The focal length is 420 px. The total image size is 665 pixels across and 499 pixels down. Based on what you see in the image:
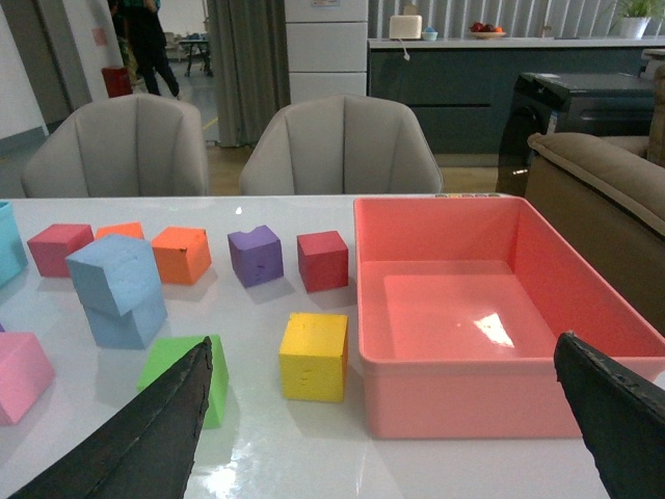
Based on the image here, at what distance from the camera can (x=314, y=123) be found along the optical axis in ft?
3.413

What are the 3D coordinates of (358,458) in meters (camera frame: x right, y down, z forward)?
(0.023, 0.179, 0.360)

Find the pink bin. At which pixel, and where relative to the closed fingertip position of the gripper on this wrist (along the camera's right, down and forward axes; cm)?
(468, 400), offset (10.2, 9.7, 23.6)

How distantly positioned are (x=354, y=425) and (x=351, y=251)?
328 mm

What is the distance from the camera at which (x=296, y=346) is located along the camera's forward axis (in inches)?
15.35

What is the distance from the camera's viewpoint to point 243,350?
0.477 metres

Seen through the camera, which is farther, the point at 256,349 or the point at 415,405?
the point at 256,349

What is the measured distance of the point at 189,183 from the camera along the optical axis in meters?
1.010

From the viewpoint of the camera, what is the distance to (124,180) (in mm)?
1091

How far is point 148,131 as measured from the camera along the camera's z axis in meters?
1.050

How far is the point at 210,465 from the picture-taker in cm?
35.7

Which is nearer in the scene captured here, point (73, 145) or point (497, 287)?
point (497, 287)

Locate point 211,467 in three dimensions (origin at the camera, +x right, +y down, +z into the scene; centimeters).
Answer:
(-10.6, 18.5, 35.6)

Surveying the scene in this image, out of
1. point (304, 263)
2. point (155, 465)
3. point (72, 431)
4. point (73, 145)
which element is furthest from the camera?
point (73, 145)

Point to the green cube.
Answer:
[217, 384]

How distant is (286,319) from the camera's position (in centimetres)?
52.6

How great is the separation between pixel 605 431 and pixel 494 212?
0.547 meters

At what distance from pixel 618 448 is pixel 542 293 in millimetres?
483

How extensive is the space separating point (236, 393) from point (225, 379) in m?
0.018
